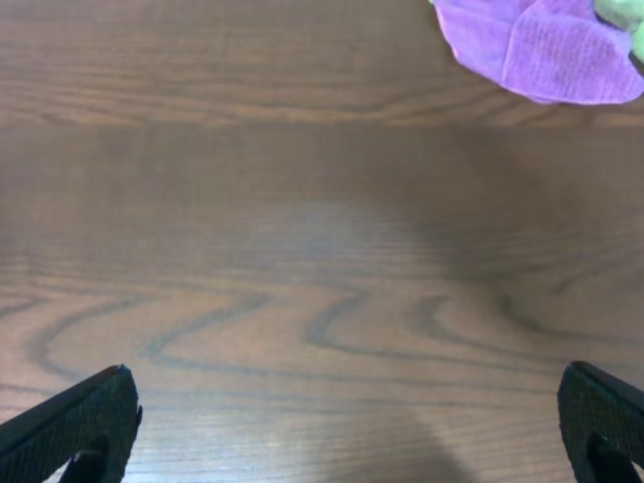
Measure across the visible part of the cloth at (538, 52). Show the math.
Physical size: about 16.5 cm
Opposite edges: (454, 52), (629, 52)
Size in the image = 629 - 454 = 175 px
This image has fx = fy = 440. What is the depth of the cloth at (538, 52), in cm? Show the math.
Depth = focal length * physical size / size in the image = 440 * 16.5 / 175 = 41.5 cm
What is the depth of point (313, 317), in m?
0.382
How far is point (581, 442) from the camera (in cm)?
8.6
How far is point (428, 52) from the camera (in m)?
0.483
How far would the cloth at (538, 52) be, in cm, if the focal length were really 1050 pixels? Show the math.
Depth = focal length * physical size / size in the image = 1050 * 16.5 / 175 = 99.0 cm
